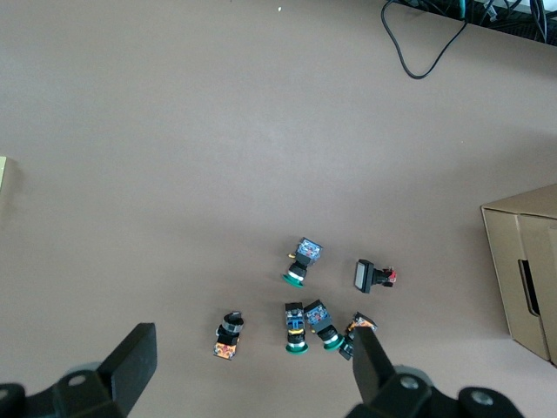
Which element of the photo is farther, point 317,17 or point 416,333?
point 416,333

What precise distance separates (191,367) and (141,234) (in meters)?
0.247

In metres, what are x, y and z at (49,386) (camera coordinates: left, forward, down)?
(0.407, 0.586, 0.309)

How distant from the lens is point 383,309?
1.903 ft

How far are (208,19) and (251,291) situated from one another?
0.455 m

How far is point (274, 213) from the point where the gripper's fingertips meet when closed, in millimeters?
407

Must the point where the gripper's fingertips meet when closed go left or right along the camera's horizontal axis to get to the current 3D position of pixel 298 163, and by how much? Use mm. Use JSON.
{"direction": "right", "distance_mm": 40}

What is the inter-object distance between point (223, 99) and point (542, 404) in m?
0.768

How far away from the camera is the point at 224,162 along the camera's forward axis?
22.08 inches

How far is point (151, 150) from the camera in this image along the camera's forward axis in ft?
1.834

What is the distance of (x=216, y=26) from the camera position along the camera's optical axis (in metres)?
0.545

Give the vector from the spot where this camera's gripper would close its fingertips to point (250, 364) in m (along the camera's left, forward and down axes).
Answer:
(0.043, 0.423, 0.210)

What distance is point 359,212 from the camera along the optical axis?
568 millimetres

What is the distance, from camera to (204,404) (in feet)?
1.941

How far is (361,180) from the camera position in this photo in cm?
56.4

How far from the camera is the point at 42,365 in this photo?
58.4cm

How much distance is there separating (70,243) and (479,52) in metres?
0.758

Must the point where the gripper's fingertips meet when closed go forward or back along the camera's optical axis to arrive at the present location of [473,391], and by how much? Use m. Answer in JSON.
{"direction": "back", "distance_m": 0.064}

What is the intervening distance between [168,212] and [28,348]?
34.6 cm

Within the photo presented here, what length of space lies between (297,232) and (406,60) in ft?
1.102

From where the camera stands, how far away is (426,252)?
22.56 inches

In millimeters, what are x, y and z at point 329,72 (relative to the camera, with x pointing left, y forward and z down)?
(-80, 551, -226)

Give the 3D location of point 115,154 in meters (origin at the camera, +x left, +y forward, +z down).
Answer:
(0.276, 0.559, -0.093)
